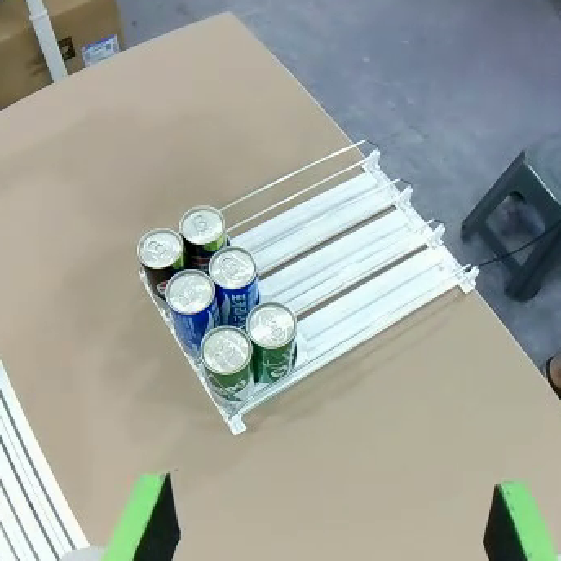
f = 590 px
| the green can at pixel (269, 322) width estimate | 45 mm |
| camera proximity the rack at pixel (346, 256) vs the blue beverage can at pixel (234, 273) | the blue beverage can |
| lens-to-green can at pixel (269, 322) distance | 592 mm |
